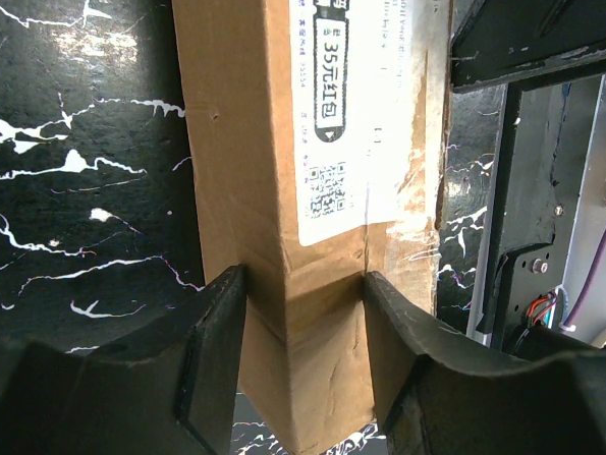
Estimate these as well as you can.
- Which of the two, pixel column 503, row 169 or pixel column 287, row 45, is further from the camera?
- Pixel column 503, row 169.
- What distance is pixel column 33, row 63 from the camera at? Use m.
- That's 0.132m.
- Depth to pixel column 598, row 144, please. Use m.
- 0.367m.
